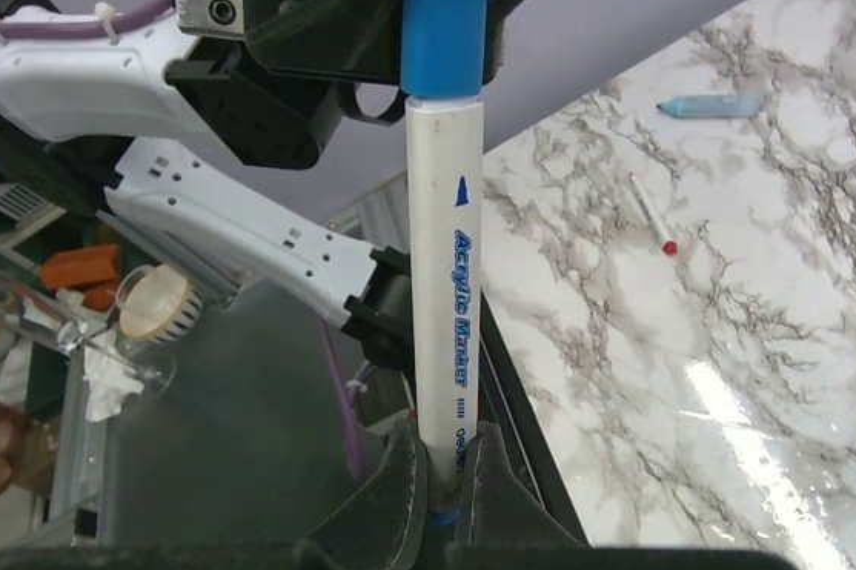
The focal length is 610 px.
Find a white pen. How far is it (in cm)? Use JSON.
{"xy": [666, 238], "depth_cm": 56.6}
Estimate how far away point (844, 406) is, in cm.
44.1
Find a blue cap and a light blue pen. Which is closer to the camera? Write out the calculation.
Blue cap: pixel (443, 34), depth ≈ 8.2 cm
Light blue pen: pixel (689, 106), depth ≈ 61.6 cm
Compare the depths: 8.2 < 61.6
Closer to the camera: blue cap
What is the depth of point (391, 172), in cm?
76.4
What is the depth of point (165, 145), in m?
0.436
